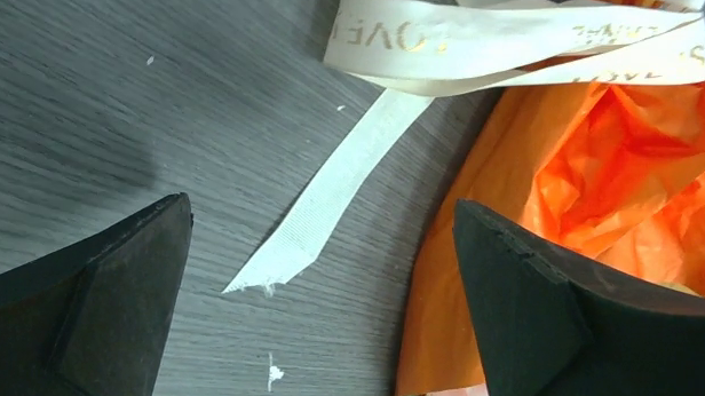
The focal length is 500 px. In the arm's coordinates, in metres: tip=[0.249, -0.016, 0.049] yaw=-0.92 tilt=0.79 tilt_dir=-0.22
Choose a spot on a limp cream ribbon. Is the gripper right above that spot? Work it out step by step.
Limp cream ribbon: at (430, 49)
Going straight down, the gripper lands at: (252, 160)
Error right in the picture: about 0.046 m
Error up in the picture: about 0.040 m
Picture right, in the arm's axes = (cos(yaw), sin(yaw)) = (cos(-0.92), sin(-0.92)) = (0.606, -0.796)
Picture up, in the arm's axes = (-sin(yaw), cos(yaw)) = (0.796, 0.606)
Move = error right * picture right + error up * picture up = 0.046 * (0.606, -0.796) + 0.040 * (0.796, 0.606) = (0.060, -0.012) m
Target = tip + move = (0.249, -0.016) + (0.060, -0.012) = (0.309, -0.028) m
Length of the move = sqrt(0.060^2 + (-0.012)^2) = 0.061 m
Lined up (within 0.02 m)? 0.061 >= 0.02, so no
